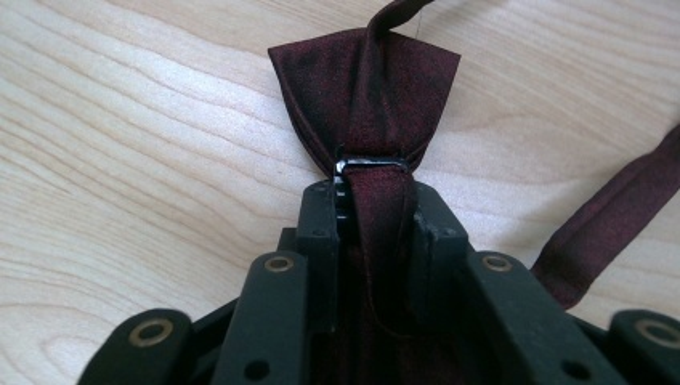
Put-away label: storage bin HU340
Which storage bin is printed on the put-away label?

HU340

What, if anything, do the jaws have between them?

The strap of a dark red bow tie is between the jaws.

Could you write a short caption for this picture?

A dark red bow tie with a black gripper over a pale wood-grain surface.

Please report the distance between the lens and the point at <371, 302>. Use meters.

0.08

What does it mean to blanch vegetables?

Boil them briefly, then chill in ice water

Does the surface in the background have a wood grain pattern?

Yes, it does

